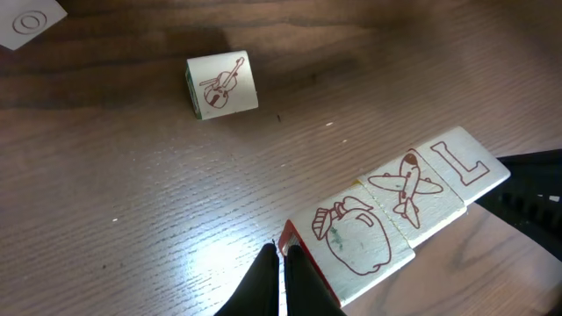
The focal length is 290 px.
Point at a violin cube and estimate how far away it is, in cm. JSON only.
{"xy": [219, 78], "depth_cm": 14.2}
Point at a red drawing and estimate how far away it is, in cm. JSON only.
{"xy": [346, 225], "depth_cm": 9.0}
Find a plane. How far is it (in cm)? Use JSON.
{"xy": [407, 183], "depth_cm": 10.2}
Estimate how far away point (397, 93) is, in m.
0.221
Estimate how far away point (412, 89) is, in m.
0.226
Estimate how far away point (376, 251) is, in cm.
8.7
